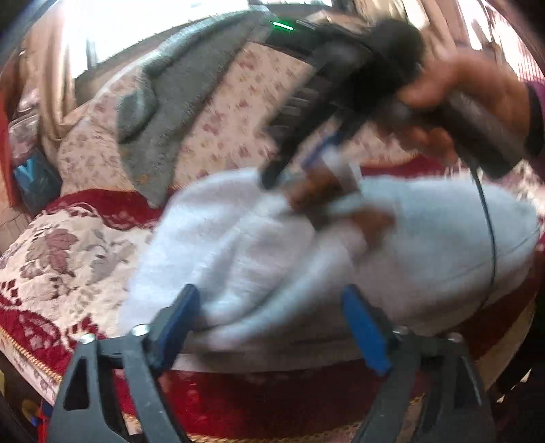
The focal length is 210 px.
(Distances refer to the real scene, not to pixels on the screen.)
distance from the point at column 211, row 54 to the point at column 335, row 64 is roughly five hundred forty-six millimetres
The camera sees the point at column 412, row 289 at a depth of one hundred forty-four millimetres.
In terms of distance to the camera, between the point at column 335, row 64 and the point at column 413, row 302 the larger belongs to the point at column 413, row 302.
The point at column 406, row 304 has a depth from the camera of one hundred thirty-two millimetres.
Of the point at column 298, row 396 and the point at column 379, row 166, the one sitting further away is the point at column 379, row 166.
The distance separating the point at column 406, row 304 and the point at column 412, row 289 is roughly twenty millimetres.
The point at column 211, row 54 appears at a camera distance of four hundred twelve millimetres.
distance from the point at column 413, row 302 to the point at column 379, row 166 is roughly four hundred seventy-one millimetres
